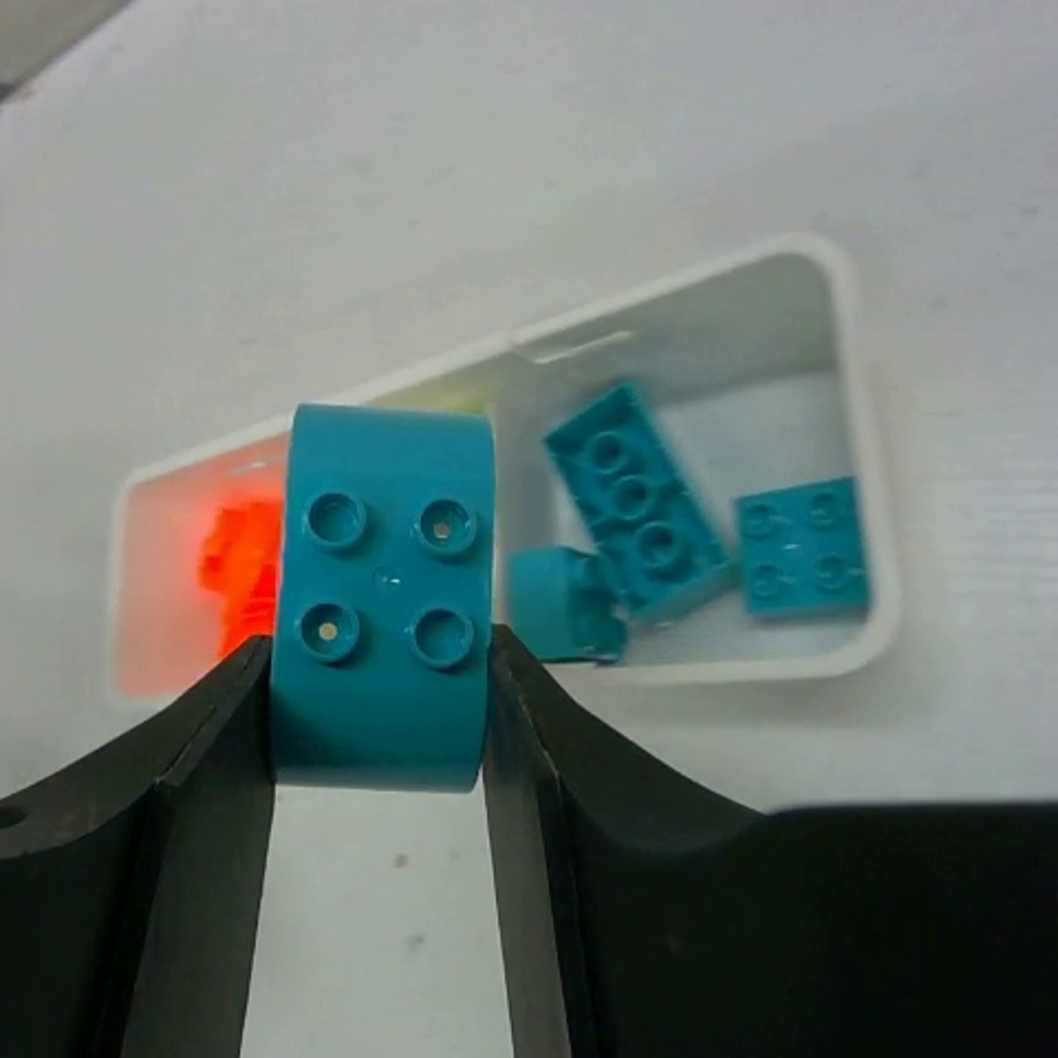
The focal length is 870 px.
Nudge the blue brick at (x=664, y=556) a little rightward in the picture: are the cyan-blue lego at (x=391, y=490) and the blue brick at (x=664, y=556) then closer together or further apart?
further apart
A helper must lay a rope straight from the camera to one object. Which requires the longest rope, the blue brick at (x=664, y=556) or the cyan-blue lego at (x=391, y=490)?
the blue brick
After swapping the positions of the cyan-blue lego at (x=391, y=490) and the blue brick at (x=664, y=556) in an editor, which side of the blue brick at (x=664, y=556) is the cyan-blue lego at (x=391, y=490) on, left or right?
right
